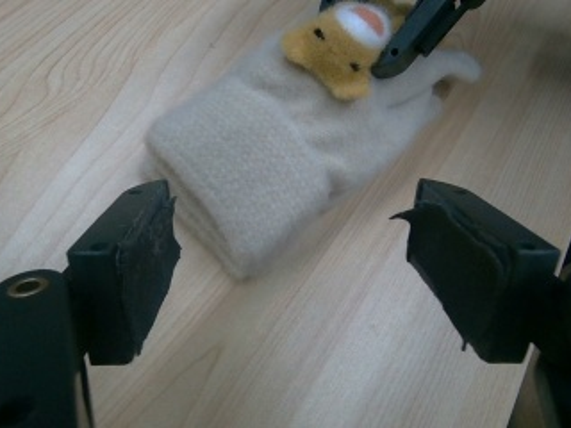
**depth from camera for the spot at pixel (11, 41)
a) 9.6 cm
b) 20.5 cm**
b

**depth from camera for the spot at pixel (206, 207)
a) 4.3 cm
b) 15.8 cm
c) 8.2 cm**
b

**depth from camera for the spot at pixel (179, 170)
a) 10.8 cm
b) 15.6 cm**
b

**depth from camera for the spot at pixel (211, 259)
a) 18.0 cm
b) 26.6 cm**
a

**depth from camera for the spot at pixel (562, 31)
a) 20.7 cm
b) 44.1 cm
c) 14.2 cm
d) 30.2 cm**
d

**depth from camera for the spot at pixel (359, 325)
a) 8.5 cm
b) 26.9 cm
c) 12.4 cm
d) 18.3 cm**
d

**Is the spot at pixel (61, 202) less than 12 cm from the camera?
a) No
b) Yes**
a

